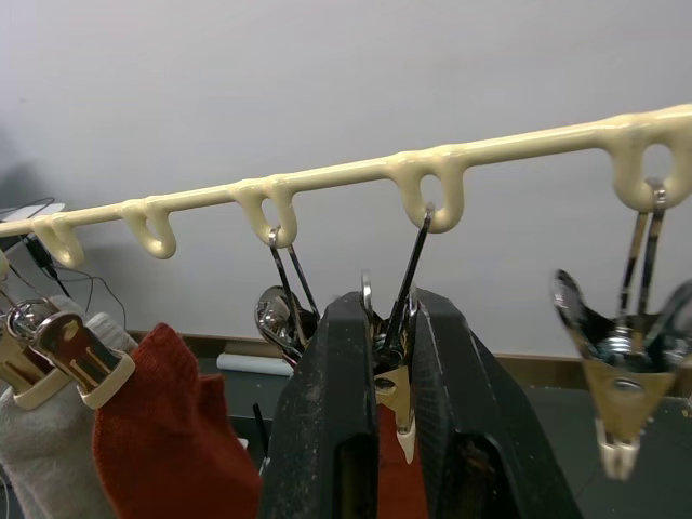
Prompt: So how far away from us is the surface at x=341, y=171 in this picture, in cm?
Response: 12.4 cm

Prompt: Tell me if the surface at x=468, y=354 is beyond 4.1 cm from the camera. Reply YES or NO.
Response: YES

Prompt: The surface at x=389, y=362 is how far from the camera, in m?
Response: 0.101 m

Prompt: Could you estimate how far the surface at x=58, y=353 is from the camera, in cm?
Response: 15.4 cm

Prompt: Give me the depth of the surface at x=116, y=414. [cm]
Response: 17.0 cm

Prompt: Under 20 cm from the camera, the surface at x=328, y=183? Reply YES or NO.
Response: YES

